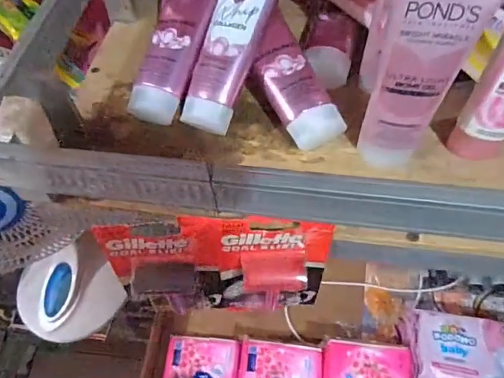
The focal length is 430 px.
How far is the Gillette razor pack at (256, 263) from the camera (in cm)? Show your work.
Edges: (182, 226), (332, 226)
Actual size ≈ 12.3 cm
Size in pixels = 332 - 182 = 150 px
Depth = focal length × actual size / size in pixels = 430 × 12.3 / 150 = 35.3 cm
